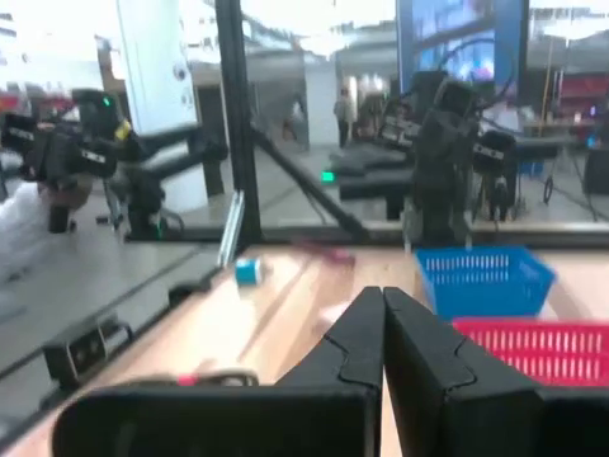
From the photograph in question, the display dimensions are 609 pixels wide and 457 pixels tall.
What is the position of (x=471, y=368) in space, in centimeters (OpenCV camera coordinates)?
(2.6, 2.2, 6.1)

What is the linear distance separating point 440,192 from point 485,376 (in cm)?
70.0

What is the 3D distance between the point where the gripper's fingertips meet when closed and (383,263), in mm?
591

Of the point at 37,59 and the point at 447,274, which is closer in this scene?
the point at 447,274

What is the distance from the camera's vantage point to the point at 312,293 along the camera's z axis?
59.8cm

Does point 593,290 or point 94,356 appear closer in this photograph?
point 94,356

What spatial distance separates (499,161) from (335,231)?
1.150 ft

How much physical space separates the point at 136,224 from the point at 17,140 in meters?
0.358

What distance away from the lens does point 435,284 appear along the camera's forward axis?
18.77 inches

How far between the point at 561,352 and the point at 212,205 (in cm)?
393.1

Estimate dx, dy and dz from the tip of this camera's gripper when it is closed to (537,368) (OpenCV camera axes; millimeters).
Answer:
(193, 110, 250)

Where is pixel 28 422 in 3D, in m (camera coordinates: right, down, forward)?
(-0.242, 0.171, 0.383)

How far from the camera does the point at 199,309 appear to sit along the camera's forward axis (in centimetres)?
57.8

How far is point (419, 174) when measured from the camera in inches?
28.01

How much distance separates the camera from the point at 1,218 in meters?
0.549

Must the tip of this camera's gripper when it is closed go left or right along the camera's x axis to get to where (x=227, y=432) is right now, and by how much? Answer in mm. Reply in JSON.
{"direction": "left", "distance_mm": 27}

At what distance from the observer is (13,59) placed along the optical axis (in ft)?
12.104

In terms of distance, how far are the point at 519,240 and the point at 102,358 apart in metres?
0.672

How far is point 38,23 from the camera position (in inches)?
147.22

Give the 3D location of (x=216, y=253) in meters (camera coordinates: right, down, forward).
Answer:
(-0.165, 0.047, 0.801)

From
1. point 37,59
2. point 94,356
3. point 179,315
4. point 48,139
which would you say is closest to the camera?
point 94,356

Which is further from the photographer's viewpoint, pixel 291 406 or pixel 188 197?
pixel 188 197

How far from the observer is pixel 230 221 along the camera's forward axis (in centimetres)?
76.8

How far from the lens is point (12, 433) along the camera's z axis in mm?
370

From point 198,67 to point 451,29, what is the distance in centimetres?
314.8

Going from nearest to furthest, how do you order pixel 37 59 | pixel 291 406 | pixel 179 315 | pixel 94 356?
pixel 291 406
pixel 94 356
pixel 179 315
pixel 37 59

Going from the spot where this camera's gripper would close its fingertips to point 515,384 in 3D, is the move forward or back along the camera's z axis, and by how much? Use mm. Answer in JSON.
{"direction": "back", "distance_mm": 54}
